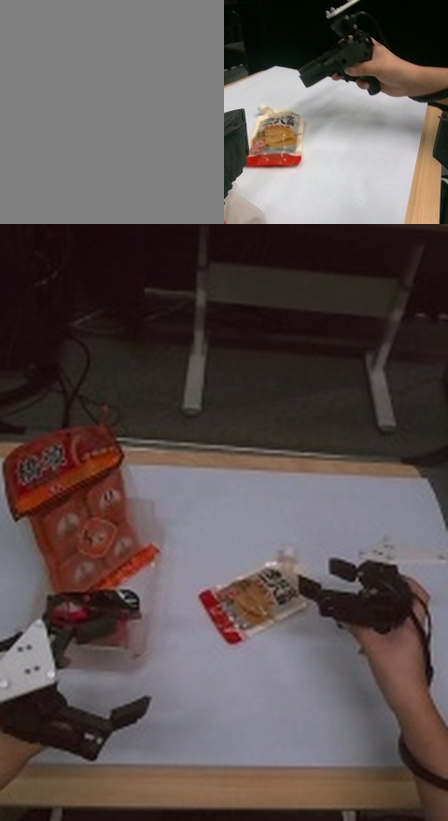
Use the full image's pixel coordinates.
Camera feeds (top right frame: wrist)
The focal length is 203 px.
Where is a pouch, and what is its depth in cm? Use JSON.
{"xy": [275, 137], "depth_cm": 34.0}
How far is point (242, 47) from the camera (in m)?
1.72
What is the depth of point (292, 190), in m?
0.27
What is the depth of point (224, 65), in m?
2.45
